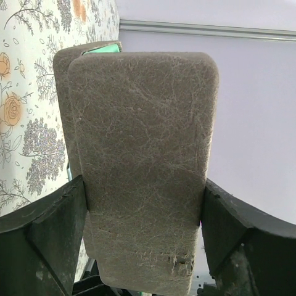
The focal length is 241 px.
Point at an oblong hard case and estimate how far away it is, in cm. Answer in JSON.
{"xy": [144, 123], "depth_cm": 10.8}
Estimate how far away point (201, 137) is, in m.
0.11
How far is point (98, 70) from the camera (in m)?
0.10
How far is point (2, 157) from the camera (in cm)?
20.5
